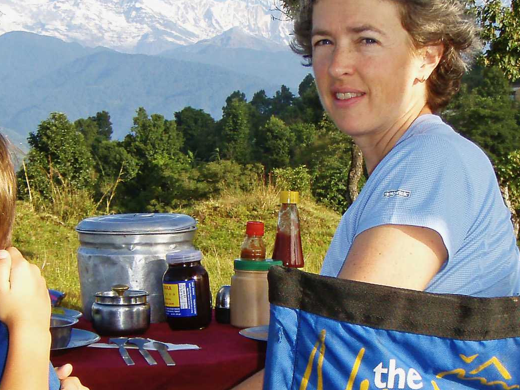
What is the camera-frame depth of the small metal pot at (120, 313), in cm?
209.0
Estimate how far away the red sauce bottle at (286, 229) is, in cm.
235.9
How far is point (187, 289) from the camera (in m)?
2.21
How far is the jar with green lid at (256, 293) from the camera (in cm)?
226.0
